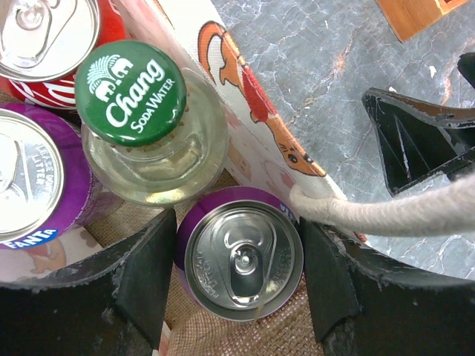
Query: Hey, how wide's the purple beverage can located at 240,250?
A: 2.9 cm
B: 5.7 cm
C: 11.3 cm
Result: B: 5.7 cm
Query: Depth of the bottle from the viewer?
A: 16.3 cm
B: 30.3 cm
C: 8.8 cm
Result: C: 8.8 cm
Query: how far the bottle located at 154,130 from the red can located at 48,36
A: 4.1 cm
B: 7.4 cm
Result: B: 7.4 cm
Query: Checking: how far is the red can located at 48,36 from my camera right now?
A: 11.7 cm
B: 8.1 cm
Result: A: 11.7 cm
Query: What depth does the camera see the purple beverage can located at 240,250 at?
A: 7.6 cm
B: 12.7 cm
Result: B: 12.7 cm
